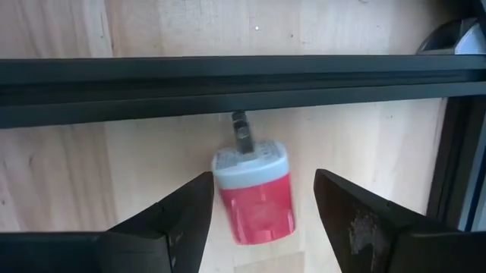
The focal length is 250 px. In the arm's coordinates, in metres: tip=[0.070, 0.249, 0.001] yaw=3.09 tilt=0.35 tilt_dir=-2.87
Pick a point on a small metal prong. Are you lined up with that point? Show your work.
Small metal prong: pixel (243, 134)
Spot straight below the gripper: (267, 181)
Gap right in the picture ≈ -0.011 m
Gap up in the picture ≈ 0.022 m
Picture right, in the arm's axes = (cos(yaw), sin(yaw)) = (cos(3.09), sin(3.09)) = (-0.999, 0.052)
Picture up, in the arm's axes = (-sin(yaw), cos(yaw)) = (-0.052, -0.999)
Move = gap right × picture right + gap up × picture up = -0.011 × (-0.999, 0.052) + 0.022 × (-0.052, -0.999) = (0.010, -0.023) m
Goal = tip + move = (0.070, 0.249) + (0.010, -0.023) = (0.080, 0.226) m
Length of the move = √(0.010² + (-0.023)²) = 0.025 m
Lined up (within 0.02 m)? 0.025 ≥ 0.02, so no
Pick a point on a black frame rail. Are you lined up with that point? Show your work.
Black frame rail: pixel (243, 80)
Spot straight below the gripper: (267, 181)
Gap right in the picture ≈ -0.010 m
Gap up in the picture ≈ 0.045 m
Picture right, in the arm's axes = (cos(yaw), sin(yaw)) = (cos(3.09), sin(3.09)) = (-0.999, 0.052)
Picture up, in the arm's axes = (-sin(yaw), cos(yaw)) = (-0.052, -0.999)
Move = gap right × picture right + gap up × picture up = -0.010 × (-0.999, 0.052) + 0.045 × (-0.052, -0.999) = (0.008, -0.045) m
Goal = tip + move = (0.070, 0.249) + (0.008, -0.045) = (0.078, 0.204) m
Length of the move = √(0.008² + (-0.045)²) = 0.046 m
Lined up (within 0.02 m)? 0.046 ≥ 0.02, so no
